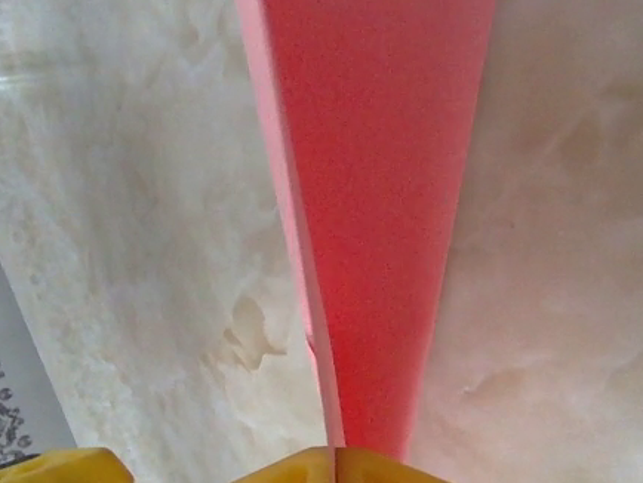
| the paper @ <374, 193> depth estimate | 13.9 centimetres. |
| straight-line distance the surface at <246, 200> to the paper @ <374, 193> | 7.0 centimetres. |
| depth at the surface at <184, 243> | 24.9 centimetres. |
